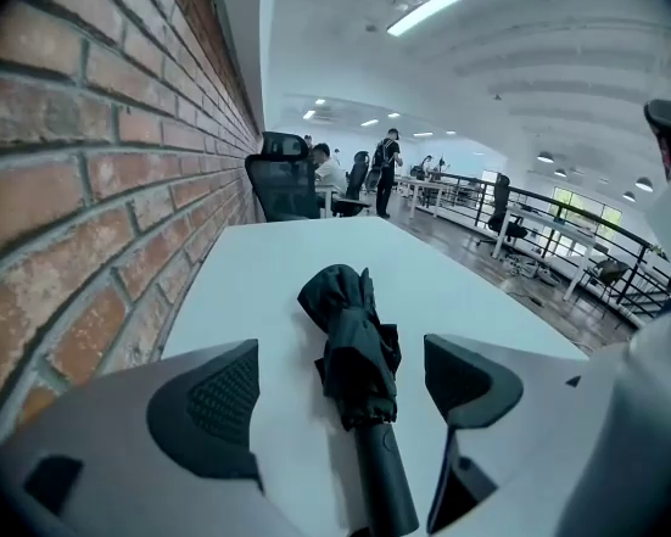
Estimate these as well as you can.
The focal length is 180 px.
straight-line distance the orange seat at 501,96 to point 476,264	Not found
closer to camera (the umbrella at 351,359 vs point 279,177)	The umbrella at 351,359
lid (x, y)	No lid visible
